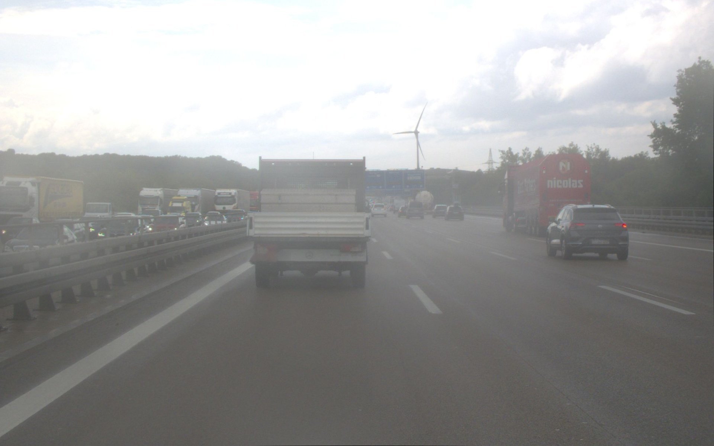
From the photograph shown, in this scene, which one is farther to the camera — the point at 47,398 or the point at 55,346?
the point at 55,346

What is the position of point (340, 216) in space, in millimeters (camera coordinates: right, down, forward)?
(-223, -28, 19920)

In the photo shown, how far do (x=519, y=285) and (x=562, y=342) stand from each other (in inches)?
377

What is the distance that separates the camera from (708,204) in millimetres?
77865

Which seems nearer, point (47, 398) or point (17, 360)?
point (47, 398)

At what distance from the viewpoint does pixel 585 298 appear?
2053 centimetres

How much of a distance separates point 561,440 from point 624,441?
0.40m

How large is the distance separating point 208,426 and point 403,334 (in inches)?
248

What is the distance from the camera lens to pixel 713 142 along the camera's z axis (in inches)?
3125

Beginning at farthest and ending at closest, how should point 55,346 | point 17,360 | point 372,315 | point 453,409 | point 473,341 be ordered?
point 372,315
point 473,341
point 55,346
point 17,360
point 453,409

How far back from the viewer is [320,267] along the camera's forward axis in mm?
20263

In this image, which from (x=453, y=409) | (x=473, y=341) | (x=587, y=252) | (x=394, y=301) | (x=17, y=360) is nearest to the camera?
(x=453, y=409)

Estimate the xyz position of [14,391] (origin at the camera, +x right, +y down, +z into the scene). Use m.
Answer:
(-2.73, 1.38, 10.22)

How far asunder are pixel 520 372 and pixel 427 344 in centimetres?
246

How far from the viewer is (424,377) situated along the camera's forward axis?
36.9 ft

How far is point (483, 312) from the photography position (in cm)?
1804

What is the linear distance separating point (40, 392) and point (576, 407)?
14.2 feet

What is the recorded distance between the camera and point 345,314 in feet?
57.7

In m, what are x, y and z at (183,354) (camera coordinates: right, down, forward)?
(-1.74, 1.37, 12.96)

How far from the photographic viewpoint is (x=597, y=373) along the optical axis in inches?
456

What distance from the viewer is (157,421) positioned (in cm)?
896

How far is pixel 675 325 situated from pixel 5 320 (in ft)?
26.8

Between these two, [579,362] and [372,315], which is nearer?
[579,362]
